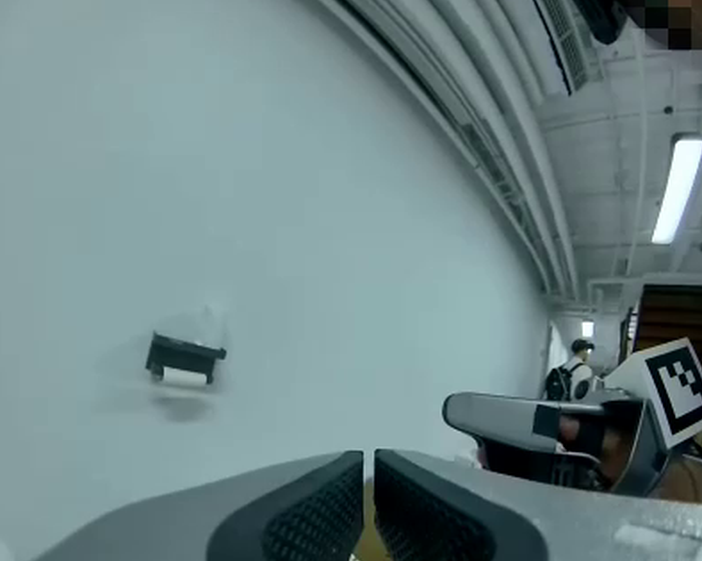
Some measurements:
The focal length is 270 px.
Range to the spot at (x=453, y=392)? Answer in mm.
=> about 1530 mm
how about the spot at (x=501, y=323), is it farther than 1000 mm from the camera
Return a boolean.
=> true
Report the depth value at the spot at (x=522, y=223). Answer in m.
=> about 2.213 m
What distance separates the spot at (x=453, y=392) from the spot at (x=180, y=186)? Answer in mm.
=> about 1707 mm
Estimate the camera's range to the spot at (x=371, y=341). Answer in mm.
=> about 1081 mm
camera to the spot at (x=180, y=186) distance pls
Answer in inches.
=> about 26.0 in
